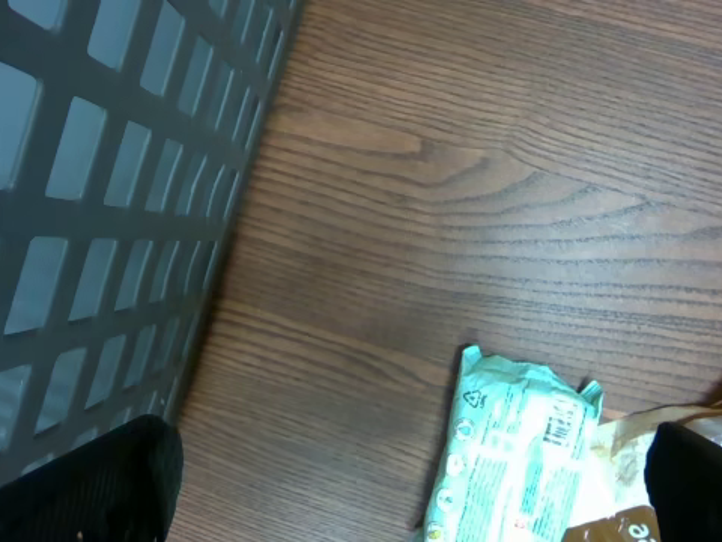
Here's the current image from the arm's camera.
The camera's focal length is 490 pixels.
the teal packet near x=522, y=422 distance from fingertips (mm)	179
the grey basket near x=98, y=98 along-axis distance ahead of gripper (mm)	66
EE-frame vertical error the grey basket near x=98, y=98 (mm; positive means down)	-57
the grey basket near x=98, y=98 L-R distance from jaws (mm; use signs: + is right)	-82
